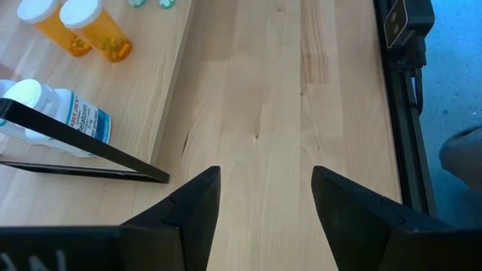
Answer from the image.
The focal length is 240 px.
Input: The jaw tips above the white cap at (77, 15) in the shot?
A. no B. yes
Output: A. no
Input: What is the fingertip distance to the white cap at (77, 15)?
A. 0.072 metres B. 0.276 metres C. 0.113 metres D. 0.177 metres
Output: B. 0.276 metres
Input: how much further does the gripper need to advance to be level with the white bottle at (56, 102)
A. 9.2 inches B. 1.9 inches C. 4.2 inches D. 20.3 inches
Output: C. 4.2 inches
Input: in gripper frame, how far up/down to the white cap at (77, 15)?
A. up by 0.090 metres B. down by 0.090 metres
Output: A. up by 0.090 metres
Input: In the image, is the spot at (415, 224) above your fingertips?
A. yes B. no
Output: B. no
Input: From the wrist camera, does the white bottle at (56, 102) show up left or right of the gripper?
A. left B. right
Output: A. left
